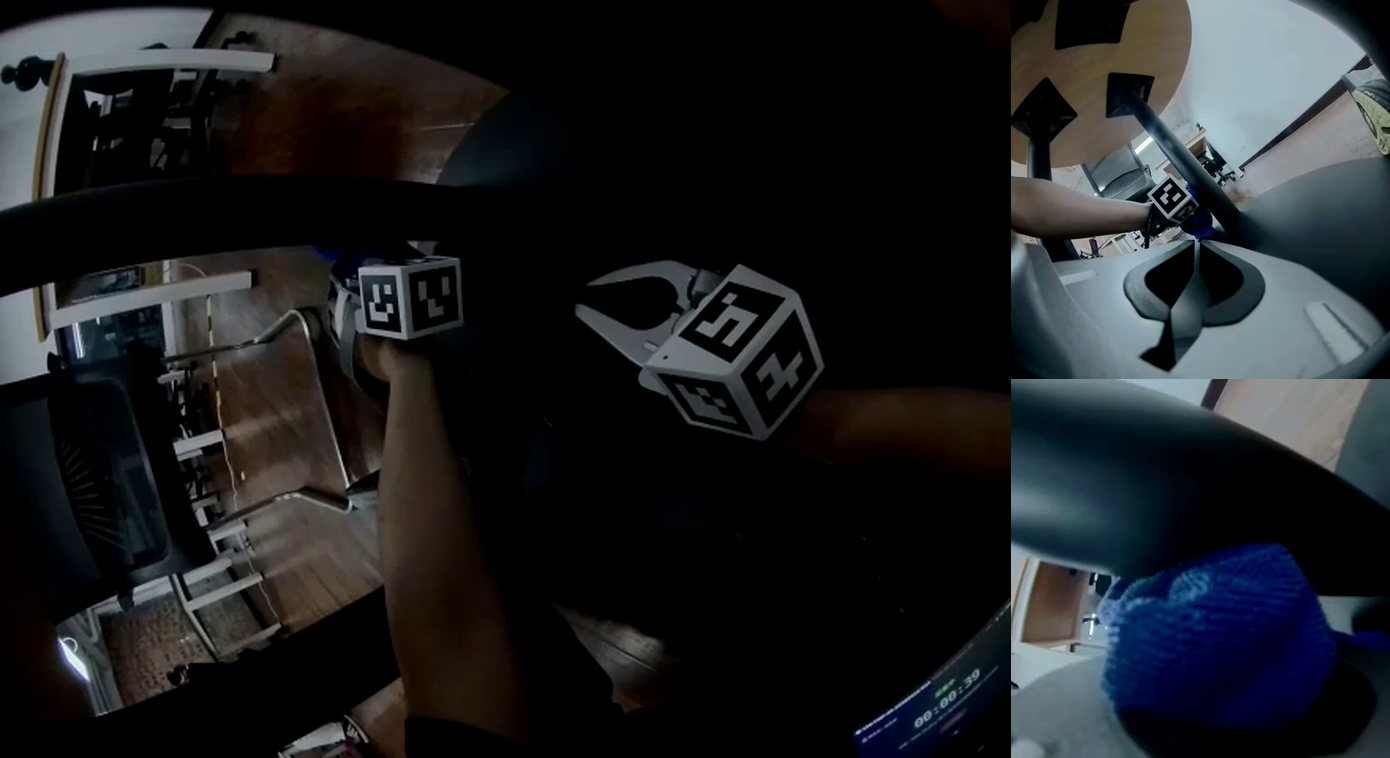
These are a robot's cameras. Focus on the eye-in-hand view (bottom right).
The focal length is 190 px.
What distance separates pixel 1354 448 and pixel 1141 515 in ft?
0.78

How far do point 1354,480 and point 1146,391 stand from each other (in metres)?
0.21

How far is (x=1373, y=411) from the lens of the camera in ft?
0.37

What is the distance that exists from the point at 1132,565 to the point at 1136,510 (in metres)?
0.02

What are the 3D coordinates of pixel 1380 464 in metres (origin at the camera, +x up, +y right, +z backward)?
(0.094, 0.169, -0.118)

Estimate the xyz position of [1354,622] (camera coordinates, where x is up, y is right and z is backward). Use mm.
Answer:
(-53, 131, -138)

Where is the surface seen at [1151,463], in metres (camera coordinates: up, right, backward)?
(0.026, -0.013, -0.045)

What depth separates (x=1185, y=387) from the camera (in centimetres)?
85.5

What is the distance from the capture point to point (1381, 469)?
0.12 m

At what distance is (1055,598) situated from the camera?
1159 millimetres

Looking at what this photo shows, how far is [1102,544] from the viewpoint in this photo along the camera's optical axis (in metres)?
0.05

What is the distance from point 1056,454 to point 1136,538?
0.099 ft

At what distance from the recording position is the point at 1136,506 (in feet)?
0.15

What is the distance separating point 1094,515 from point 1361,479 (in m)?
0.22

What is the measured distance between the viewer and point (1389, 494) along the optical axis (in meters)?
0.11

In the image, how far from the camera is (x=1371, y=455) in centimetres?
12.6

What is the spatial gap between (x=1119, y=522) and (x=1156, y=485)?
0.01 m

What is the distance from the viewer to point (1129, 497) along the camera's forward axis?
0.151 ft
